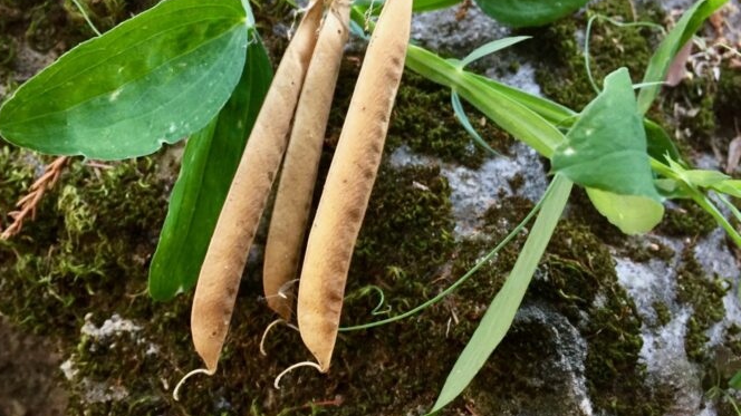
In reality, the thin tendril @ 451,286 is 0.001 meters wide.
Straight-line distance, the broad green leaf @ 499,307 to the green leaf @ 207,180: 0.063 meters.
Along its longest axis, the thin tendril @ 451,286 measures 0.046 meters.
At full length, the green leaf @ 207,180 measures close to 0.056 meters.
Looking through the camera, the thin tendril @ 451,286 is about 0.200 meters away.
